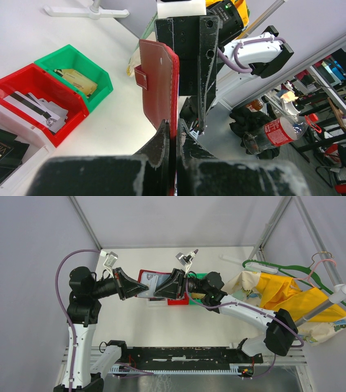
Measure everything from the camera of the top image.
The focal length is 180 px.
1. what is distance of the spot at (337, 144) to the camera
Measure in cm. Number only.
334.9
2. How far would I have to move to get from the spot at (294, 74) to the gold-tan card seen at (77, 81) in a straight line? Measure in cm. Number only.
86.1
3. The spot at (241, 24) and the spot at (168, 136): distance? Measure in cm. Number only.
23.7
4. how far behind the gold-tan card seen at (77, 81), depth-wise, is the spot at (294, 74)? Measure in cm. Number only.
23.4
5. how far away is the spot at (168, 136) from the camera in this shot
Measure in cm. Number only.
10.2
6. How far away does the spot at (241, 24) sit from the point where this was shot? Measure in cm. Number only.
26.8
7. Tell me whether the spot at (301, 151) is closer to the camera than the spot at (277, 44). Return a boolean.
False
